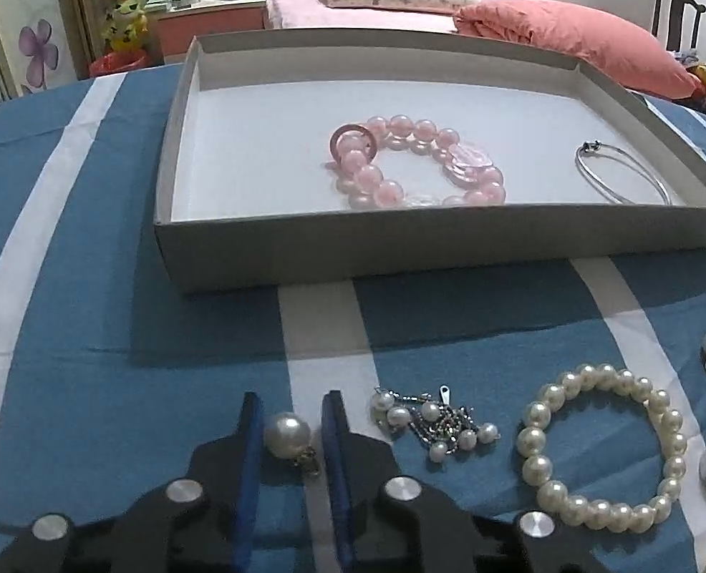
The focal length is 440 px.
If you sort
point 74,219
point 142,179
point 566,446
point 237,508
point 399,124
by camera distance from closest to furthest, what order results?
point 237,508 → point 566,446 → point 74,219 → point 142,179 → point 399,124

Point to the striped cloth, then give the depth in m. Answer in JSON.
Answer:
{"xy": [8, 277], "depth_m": 0.148}

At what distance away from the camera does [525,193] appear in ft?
0.70

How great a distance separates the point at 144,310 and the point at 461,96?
250 millimetres

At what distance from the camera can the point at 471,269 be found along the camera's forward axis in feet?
0.57

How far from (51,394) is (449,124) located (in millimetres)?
249

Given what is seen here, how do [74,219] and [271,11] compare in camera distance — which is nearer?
[74,219]

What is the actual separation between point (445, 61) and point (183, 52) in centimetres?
166.9

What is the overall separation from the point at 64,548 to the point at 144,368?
0.278ft

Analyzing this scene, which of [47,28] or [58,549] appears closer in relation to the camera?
[58,549]

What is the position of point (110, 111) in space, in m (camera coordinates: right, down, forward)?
(-0.159, -0.121, 0.246)

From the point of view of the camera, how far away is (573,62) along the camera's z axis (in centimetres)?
31.9

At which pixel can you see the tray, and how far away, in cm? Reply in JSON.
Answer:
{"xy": [438, 249], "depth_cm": 15.8}

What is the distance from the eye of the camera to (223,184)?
0.20m

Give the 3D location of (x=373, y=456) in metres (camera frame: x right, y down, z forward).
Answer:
(0.005, 0.037, 0.091)

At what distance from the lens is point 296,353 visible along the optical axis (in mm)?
141

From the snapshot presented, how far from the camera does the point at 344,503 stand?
7.7 centimetres

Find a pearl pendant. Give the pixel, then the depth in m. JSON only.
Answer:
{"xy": [289, 435], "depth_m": 0.112}

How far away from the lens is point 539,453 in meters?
0.12

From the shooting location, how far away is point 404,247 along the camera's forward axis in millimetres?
153
